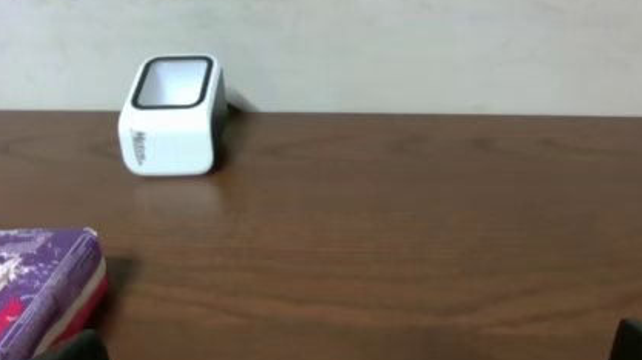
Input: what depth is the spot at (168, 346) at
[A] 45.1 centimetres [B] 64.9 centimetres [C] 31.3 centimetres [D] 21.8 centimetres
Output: C
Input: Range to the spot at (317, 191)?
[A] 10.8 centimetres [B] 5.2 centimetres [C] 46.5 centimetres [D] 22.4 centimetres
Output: C
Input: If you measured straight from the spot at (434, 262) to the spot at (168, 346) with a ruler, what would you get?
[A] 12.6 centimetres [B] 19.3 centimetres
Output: B
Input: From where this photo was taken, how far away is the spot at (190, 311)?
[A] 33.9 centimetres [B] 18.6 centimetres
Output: A
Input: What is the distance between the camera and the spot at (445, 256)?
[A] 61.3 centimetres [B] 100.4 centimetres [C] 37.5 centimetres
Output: C
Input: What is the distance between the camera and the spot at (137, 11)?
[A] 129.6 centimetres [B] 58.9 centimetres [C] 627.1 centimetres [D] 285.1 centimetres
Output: B
